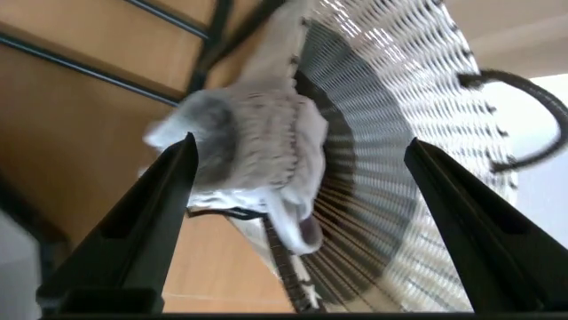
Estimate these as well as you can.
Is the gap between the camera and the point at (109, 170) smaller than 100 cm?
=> Yes
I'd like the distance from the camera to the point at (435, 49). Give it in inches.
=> 14.4
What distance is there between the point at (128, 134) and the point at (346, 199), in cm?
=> 47.6
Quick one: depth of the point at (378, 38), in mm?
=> 404
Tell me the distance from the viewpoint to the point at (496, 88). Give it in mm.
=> 355
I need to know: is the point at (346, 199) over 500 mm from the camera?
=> Yes
